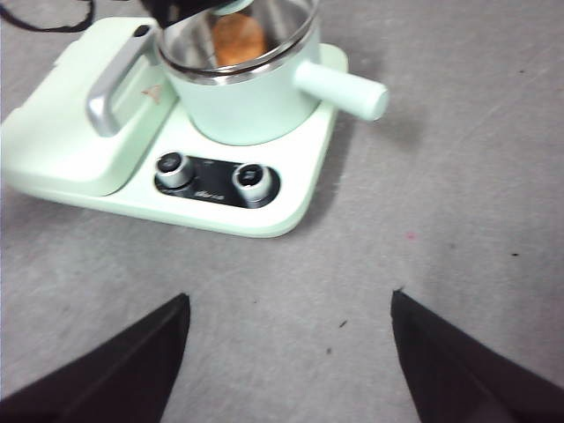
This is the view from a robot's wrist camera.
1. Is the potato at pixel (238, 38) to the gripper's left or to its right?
Left
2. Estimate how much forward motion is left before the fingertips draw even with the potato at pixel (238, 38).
30.0 cm
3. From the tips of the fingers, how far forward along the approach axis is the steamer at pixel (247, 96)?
26.4 cm
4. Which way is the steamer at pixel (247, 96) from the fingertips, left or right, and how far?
3.8 cm to the left
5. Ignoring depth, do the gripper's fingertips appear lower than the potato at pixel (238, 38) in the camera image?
Yes
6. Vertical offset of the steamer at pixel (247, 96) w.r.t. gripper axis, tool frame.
3.8 cm up
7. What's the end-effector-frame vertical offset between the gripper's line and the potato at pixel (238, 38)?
8.7 cm up
